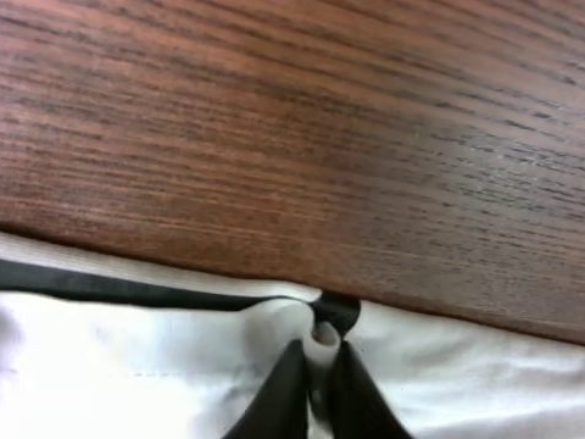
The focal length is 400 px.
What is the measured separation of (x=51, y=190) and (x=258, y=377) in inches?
2.33

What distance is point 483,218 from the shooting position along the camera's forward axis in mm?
93

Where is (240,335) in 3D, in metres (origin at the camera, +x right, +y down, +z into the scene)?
(-0.011, 0.026, 0.090)

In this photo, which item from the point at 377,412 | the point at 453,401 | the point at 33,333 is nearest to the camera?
the point at 377,412

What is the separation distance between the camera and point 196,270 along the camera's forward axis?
0.09m

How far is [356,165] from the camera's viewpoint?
0.08 meters

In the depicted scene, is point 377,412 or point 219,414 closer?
point 377,412

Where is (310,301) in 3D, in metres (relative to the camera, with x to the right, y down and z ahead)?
(0.004, 0.019, 0.092)

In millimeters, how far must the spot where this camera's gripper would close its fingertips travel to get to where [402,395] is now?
29

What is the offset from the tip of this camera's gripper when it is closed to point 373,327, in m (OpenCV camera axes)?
(0.013, -0.007, 0.001)

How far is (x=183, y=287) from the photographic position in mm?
85

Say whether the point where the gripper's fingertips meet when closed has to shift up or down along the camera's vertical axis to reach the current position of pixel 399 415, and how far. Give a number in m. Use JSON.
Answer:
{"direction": "down", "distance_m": 0.021}

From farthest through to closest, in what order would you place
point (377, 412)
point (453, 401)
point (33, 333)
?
point (453, 401) > point (33, 333) > point (377, 412)

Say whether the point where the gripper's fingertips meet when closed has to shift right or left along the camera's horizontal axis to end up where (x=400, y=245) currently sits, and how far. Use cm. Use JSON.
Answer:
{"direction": "right", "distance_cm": 1.9}

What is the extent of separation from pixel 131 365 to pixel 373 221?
0.202 ft

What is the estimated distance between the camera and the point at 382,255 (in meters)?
0.09

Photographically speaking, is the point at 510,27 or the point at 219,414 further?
the point at 219,414

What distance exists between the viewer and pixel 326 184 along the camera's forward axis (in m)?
0.08

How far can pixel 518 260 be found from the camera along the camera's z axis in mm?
100

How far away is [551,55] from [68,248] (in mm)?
107

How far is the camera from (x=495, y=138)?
85mm

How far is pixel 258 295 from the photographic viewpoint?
0.09m

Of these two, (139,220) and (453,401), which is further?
(453,401)

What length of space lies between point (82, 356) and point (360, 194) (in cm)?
6.7

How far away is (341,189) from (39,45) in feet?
0.19

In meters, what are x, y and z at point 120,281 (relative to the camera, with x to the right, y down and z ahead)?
(-0.034, 0.012, 0.082)

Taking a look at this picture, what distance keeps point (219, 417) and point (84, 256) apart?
1.97 inches
